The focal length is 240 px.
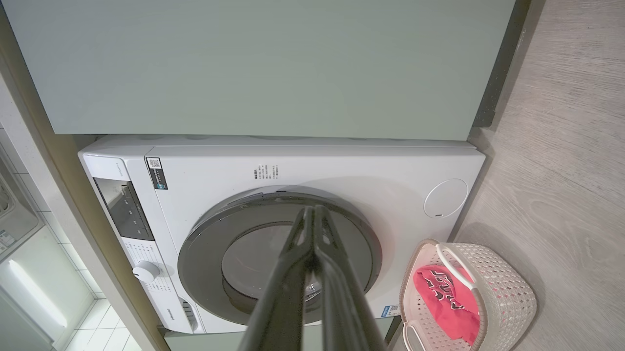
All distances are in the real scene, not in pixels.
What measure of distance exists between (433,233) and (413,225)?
0.07 metres

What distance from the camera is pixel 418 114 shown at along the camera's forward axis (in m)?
0.47

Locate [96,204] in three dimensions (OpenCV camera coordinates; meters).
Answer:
(-0.492, 0.021, 0.530)

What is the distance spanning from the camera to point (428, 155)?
1.685ft

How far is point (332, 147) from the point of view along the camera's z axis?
49.0 cm

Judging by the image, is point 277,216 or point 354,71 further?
point 277,216

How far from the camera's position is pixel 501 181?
0.53 metres

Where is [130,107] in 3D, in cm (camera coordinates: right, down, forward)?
(-31.2, -15.1, 39.9)

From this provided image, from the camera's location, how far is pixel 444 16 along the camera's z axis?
389mm

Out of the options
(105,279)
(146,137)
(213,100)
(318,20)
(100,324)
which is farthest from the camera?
(100,324)

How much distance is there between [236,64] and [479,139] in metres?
0.58

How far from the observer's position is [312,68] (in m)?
0.41

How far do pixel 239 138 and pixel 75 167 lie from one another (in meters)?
0.34

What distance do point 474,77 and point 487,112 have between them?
0.334 feet

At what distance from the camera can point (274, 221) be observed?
52.6 cm

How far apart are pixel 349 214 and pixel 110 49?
1.640 feet

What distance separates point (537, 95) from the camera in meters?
0.44

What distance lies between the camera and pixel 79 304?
170.1 cm

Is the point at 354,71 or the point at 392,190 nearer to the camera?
the point at 354,71

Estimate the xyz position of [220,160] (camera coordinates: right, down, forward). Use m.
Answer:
(-0.177, -0.066, 0.456)

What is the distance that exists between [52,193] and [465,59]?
834 mm

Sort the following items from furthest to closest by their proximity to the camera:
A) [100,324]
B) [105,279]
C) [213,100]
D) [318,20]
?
[100,324] > [105,279] > [213,100] > [318,20]

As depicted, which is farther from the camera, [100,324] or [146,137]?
[100,324]
